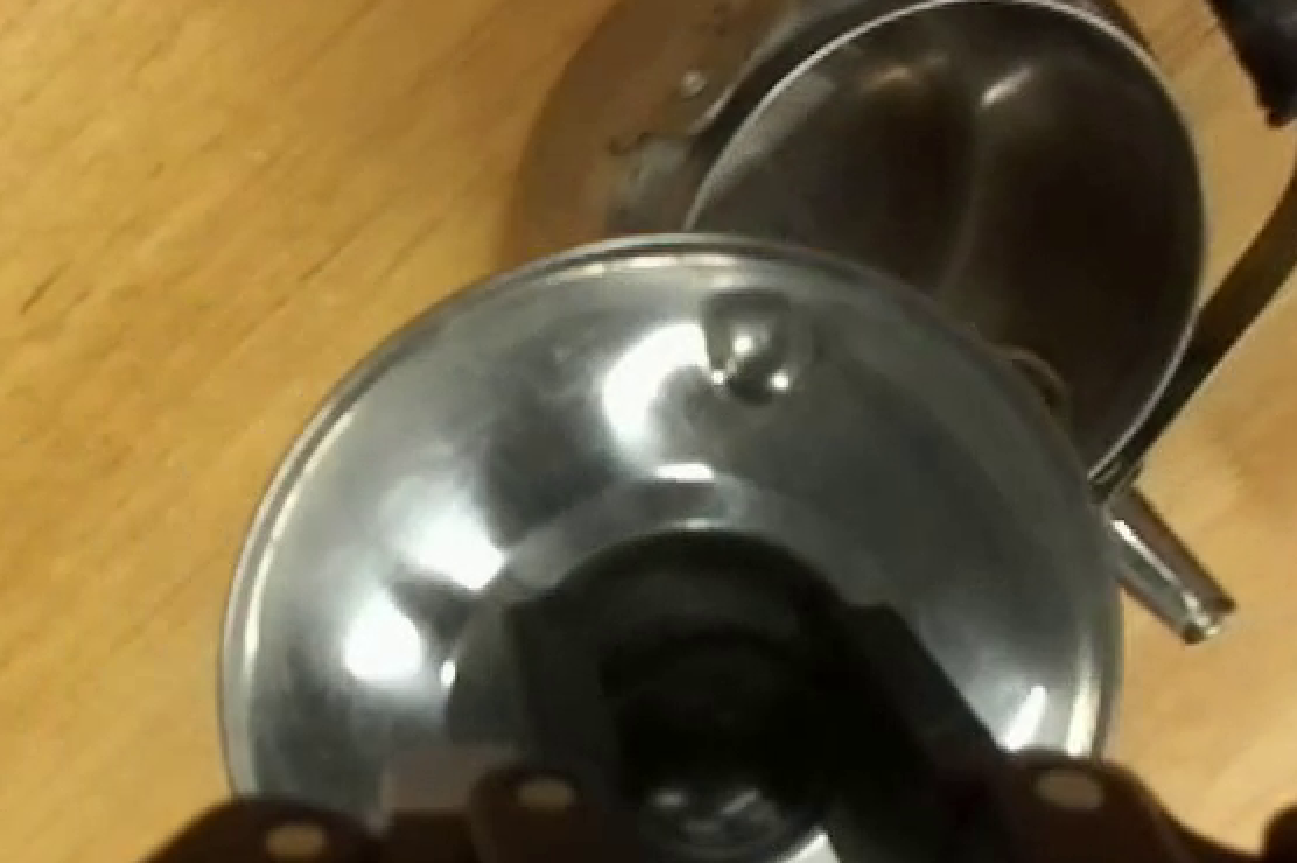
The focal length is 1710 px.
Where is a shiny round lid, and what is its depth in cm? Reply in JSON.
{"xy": [679, 383], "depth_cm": 17.3}
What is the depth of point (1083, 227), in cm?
29.6
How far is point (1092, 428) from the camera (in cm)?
29.7
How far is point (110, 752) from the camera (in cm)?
36.7
